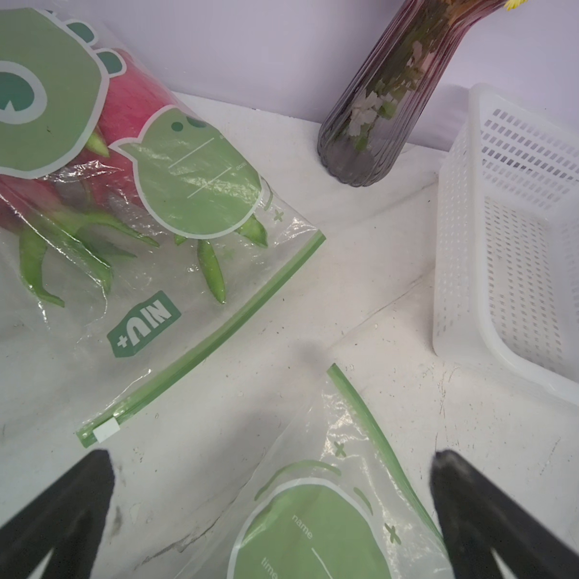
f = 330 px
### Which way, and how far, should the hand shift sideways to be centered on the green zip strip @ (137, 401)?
9.5 centimetres left

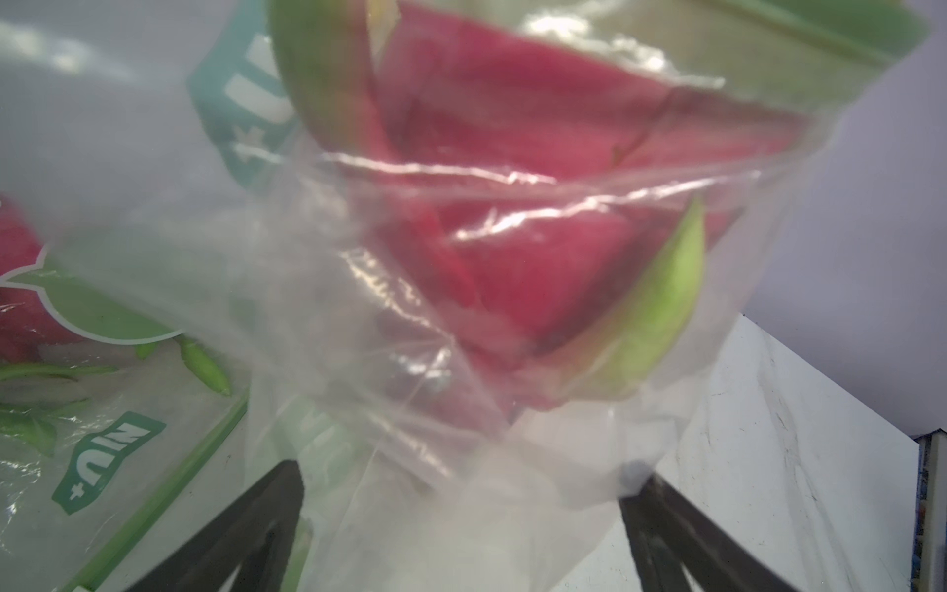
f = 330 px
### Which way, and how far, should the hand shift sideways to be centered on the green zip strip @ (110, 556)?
18.7 centimetres left

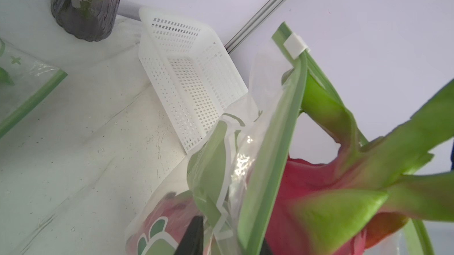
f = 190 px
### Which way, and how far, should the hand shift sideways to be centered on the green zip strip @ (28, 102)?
26.7 centimetres left

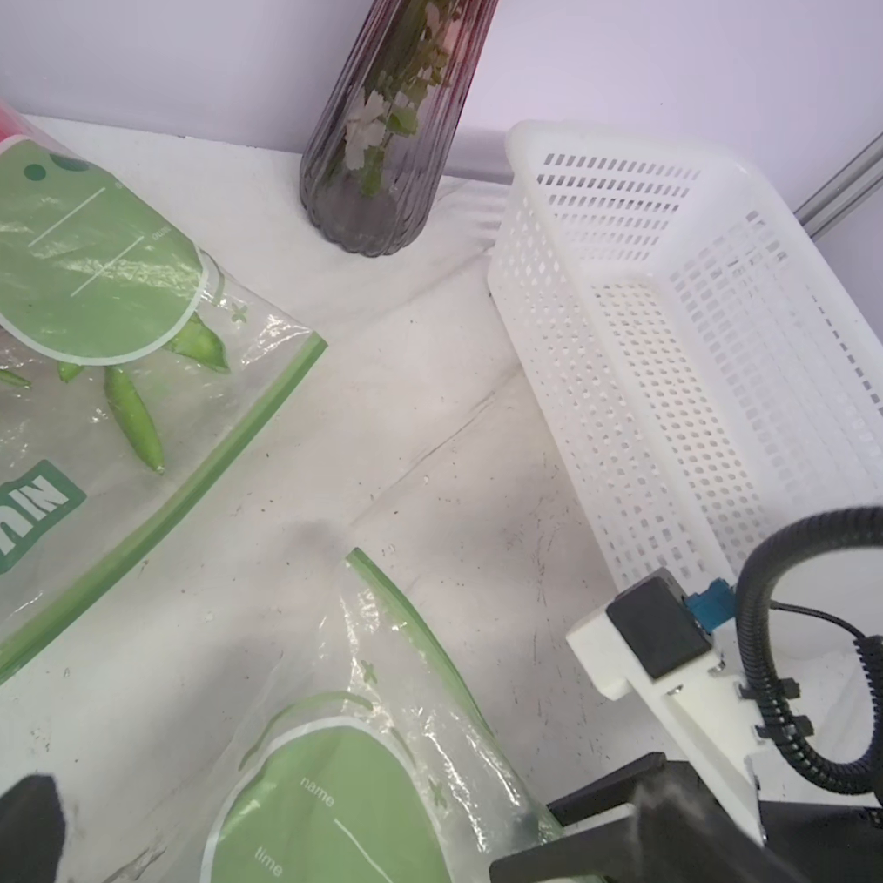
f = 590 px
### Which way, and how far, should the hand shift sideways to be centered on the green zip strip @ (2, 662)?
14.0 centimetres left

